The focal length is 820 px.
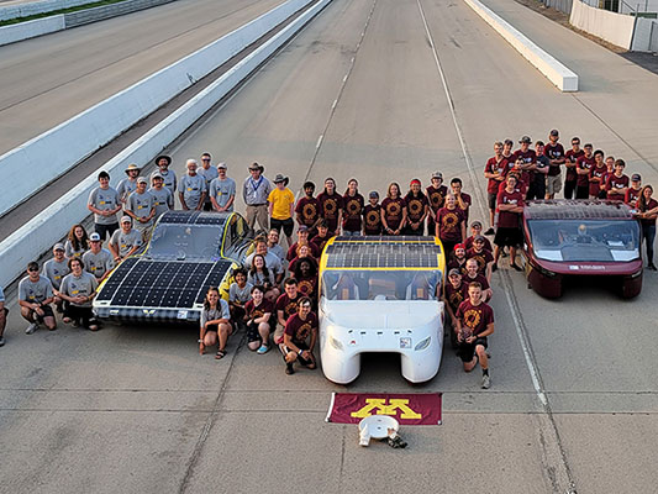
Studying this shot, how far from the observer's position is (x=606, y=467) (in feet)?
28.7

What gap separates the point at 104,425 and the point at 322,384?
276 centimetres

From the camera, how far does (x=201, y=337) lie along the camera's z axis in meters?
11.6

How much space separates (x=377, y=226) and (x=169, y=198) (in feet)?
12.9

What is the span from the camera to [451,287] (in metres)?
11.5

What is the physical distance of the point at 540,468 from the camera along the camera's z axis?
8784mm

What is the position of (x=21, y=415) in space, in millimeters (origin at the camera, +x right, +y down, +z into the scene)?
(-3759, 2061, 10087)

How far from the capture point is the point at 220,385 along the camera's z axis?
10.7 meters

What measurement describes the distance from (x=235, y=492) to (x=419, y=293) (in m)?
4.00

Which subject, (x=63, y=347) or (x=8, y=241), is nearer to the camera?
(x=63, y=347)

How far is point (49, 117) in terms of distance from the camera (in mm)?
25989

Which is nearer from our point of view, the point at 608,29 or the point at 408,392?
the point at 408,392

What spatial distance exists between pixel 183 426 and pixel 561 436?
4385 mm

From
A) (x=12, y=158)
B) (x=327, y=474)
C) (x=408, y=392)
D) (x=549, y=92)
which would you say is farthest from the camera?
(x=549, y=92)

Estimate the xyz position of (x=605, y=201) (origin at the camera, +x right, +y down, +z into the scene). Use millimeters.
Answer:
(4692, -765, 13974)

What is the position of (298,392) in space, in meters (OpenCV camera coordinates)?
(-0.39, 1.85, 10.52)

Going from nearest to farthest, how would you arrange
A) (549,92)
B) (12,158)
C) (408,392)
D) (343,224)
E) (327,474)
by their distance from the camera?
(327,474)
(408,392)
(343,224)
(12,158)
(549,92)

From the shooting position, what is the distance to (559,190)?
1744 cm

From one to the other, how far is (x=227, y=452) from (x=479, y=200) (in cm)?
1058

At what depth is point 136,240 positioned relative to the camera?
13.7 meters

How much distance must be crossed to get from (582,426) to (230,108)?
21660mm

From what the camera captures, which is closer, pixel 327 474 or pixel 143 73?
pixel 327 474

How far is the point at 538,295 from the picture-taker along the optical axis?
13227mm
